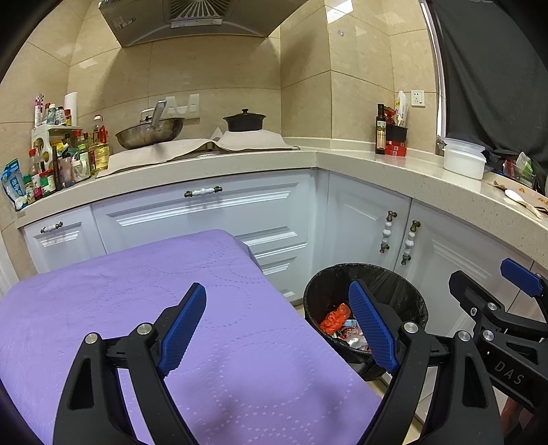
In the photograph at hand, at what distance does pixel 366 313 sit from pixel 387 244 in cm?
49.1

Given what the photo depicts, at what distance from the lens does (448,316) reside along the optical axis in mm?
343

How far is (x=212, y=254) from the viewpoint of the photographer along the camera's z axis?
1.368ft

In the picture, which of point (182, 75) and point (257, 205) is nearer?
point (257, 205)

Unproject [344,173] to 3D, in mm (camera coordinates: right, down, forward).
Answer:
(204, -172, 603)

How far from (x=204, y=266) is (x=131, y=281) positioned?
15.4 cm

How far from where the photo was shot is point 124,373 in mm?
159

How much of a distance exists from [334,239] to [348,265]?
0.264 meters

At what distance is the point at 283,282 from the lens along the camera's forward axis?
3.016 feet

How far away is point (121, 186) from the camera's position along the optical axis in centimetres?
48.3

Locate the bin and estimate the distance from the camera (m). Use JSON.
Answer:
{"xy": [404, 291], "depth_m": 0.423}

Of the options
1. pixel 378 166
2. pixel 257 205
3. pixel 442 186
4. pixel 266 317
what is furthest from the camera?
pixel 257 205

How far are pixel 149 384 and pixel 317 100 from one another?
1.023 metres

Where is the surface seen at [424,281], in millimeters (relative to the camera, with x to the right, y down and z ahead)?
(365, 128, 416)

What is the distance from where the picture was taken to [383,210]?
1.687 ft

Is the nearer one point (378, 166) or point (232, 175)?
point (378, 166)

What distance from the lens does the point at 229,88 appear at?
3.188ft

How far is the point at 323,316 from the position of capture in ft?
1.642
